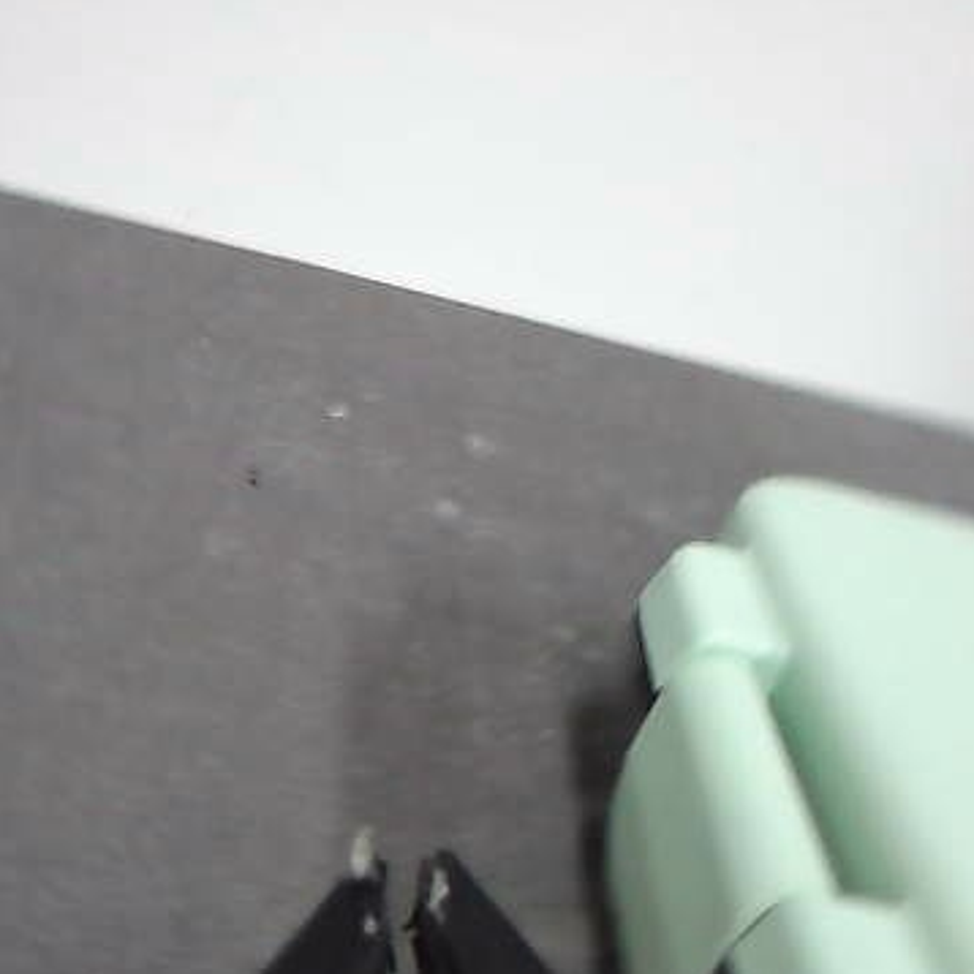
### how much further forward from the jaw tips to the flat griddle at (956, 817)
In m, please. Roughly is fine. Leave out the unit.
0.09

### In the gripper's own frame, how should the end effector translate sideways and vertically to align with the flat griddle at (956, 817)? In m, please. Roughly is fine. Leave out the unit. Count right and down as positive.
[+0.10, +0.05]

